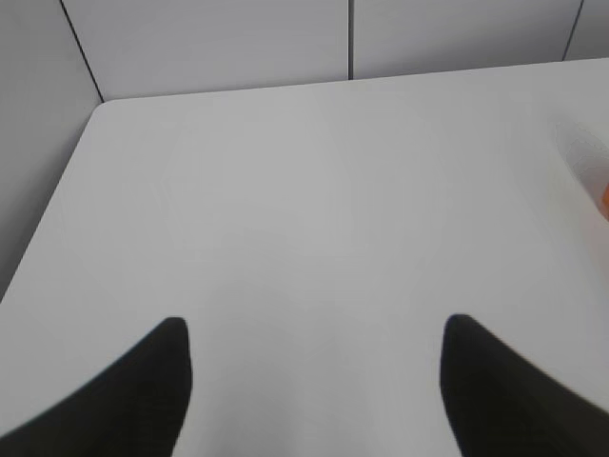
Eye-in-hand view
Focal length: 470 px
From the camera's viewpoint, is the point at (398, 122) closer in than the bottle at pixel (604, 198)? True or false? false
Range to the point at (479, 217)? 51.1 cm
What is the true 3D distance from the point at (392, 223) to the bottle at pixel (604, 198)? 23.1 cm
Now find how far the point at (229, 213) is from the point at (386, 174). 19.6 cm
